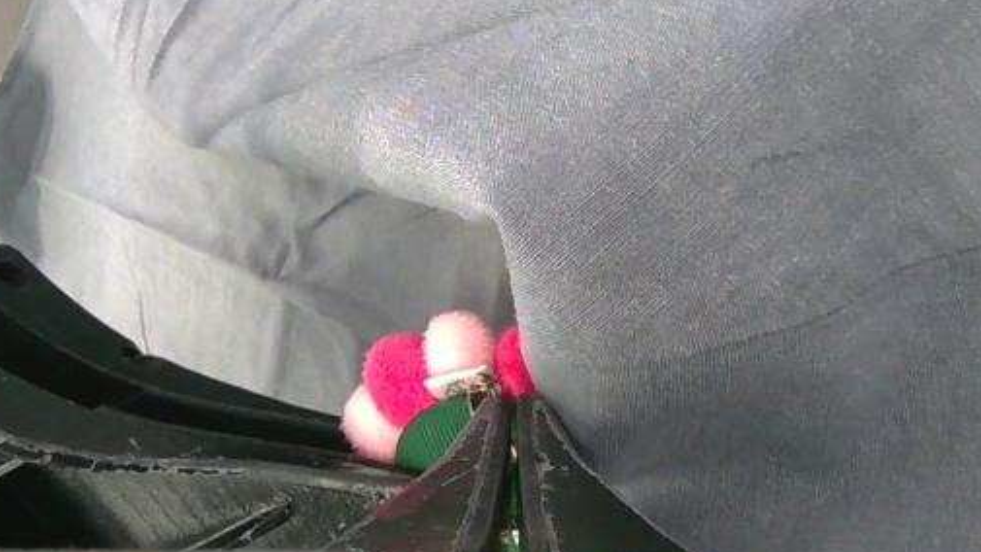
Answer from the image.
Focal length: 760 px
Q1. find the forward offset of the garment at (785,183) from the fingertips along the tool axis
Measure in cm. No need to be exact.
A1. 1 centimeter.

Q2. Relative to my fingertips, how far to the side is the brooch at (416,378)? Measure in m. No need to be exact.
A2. 0.02 meters to the left.

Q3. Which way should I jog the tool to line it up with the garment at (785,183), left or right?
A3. Right.

